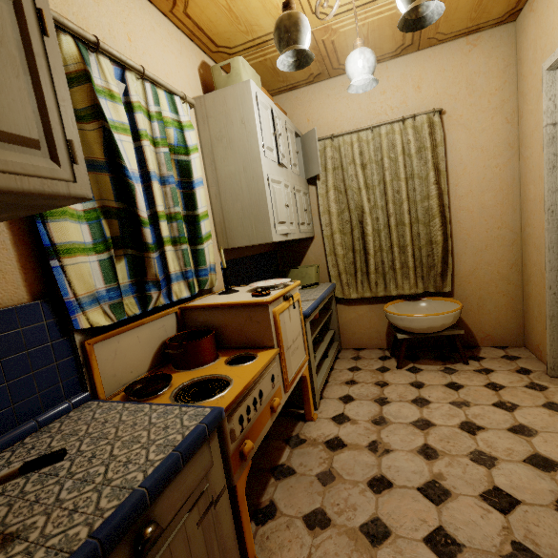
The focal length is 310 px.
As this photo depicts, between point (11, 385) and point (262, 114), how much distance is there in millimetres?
2130

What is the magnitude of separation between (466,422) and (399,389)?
1.91 feet

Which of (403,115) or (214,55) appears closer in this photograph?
(214,55)

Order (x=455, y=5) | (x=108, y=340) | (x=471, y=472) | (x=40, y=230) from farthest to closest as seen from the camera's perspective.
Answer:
(x=455, y=5), (x=471, y=472), (x=108, y=340), (x=40, y=230)

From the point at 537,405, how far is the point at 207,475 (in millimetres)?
2274

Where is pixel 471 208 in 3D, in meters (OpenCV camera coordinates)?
(1.87, -0.68, 2.93)

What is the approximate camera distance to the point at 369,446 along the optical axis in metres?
1.89

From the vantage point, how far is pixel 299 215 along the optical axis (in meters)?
2.92

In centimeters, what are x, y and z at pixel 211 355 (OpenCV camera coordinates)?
(-36, 41, 163)

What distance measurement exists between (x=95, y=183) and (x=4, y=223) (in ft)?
1.42

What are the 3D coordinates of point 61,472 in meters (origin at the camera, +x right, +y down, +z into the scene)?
(-0.60, 0.53, 0.85)

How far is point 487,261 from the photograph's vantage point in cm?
295

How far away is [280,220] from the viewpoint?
238 centimetres

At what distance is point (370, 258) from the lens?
125 inches

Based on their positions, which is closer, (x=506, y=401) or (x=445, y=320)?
(x=506, y=401)

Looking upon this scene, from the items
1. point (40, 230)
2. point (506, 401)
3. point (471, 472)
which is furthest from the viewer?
point (506, 401)

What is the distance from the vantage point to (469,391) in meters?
2.32

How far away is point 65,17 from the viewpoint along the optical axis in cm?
129

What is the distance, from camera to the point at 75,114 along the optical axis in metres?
1.38

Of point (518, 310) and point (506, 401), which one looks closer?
point (506, 401)

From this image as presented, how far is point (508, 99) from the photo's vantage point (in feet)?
8.87

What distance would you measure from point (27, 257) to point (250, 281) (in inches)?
72.8

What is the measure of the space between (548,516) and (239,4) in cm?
330
